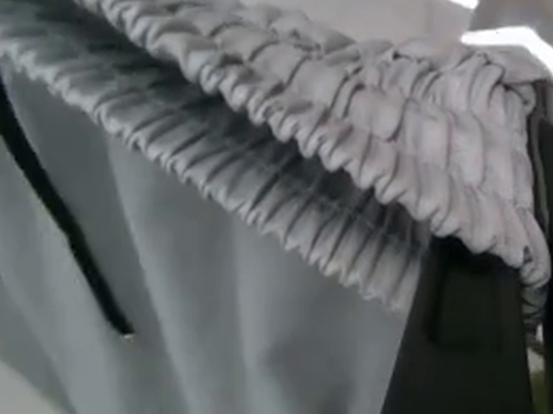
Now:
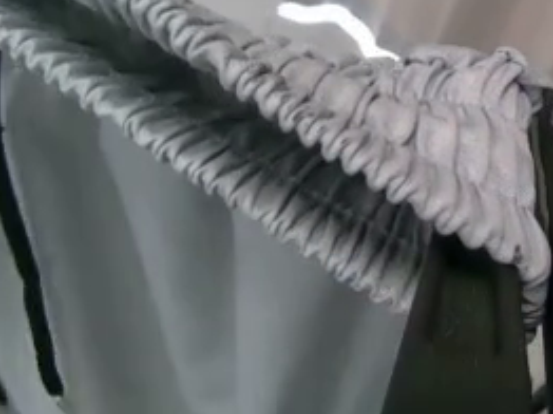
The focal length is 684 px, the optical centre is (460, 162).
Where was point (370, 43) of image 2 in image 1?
out of view
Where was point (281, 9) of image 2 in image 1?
out of view
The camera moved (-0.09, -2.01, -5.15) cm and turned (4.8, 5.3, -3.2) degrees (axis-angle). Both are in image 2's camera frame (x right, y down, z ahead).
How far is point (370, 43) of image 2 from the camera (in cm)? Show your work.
Same point in image 1: out of view, so can't triangulate
Depth by eye: about 156.5 cm
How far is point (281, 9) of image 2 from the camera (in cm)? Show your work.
Same point in image 1: out of view, so can't triangulate
Depth by eye: about 159.5 cm
